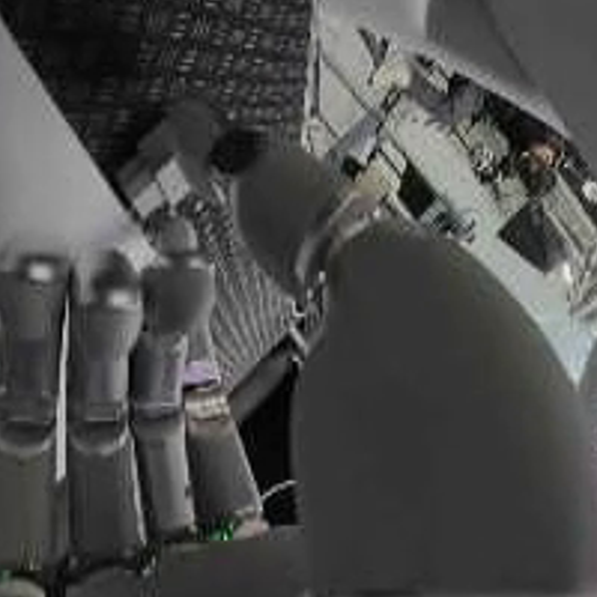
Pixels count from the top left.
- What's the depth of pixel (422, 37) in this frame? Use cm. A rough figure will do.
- Approximately 22 centimeters.
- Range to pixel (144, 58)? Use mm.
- Approximately 94 millimeters.
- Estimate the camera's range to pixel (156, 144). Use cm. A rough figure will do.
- Approximately 11 centimeters.
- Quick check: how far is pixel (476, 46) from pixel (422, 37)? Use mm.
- Approximately 35 millimeters.
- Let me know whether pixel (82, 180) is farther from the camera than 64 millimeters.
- Yep.
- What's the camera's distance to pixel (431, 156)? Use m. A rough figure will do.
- Approximately 2.48 meters.
